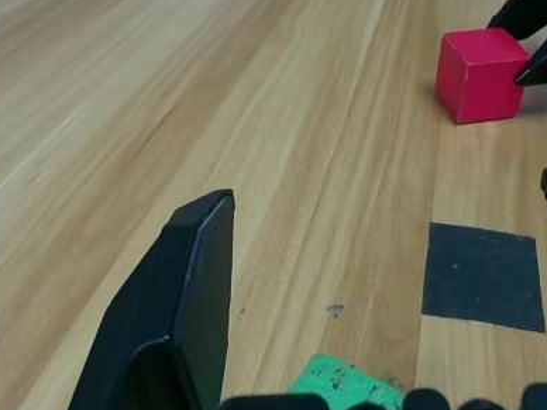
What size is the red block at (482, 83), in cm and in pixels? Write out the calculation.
True size ~ 5.6 cm
Opposite edges: (482, 30), (482, 120)
Size in the image = 120 - 30 = 90 px
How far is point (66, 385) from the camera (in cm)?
20.3
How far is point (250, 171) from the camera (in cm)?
30.1
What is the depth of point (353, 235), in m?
0.264
